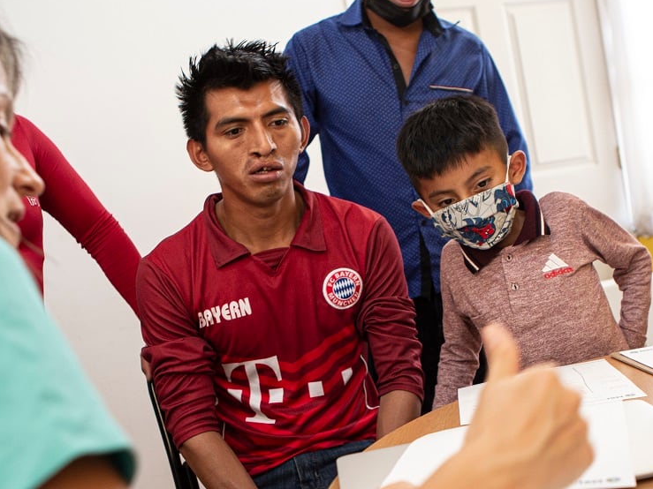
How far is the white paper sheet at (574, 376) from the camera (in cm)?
111.8
